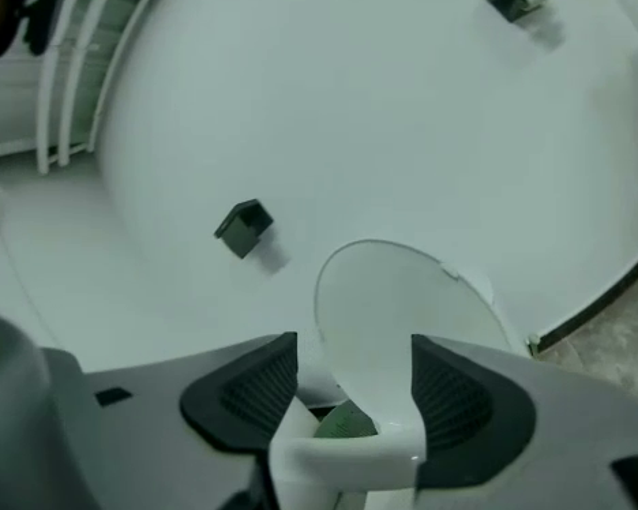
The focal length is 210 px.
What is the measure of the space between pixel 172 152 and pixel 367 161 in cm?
87.4

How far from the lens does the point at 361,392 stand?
1.345 ft

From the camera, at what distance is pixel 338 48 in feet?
1.330

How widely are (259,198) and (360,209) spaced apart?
35.2 centimetres

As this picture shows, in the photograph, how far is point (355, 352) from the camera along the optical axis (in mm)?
395

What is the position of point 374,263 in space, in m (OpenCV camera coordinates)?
(0.091, 0.016, 0.334)

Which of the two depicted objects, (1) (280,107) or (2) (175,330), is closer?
(1) (280,107)

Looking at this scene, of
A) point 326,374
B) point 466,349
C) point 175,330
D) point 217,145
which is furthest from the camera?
point 175,330

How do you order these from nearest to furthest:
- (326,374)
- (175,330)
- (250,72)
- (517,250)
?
(517,250), (250,72), (326,374), (175,330)

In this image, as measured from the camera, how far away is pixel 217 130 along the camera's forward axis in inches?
25.63

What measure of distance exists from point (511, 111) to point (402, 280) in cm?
52.3

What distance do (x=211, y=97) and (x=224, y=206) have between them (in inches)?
16.42

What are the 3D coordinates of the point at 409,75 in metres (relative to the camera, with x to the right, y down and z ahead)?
(0.216, -0.453, 0.375)

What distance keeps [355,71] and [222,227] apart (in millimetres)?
617

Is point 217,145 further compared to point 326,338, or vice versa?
point 217,145

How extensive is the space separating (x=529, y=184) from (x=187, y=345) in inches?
72.79

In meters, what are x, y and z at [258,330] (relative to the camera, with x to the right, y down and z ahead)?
(-0.300, 0.370, 0.989)

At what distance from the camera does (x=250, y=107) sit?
0.570m

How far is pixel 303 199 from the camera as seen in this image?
2.060 feet

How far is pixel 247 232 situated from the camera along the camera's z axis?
637 mm

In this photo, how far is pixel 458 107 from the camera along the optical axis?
360mm

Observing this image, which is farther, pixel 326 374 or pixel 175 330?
pixel 175 330

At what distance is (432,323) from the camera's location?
11.84 inches
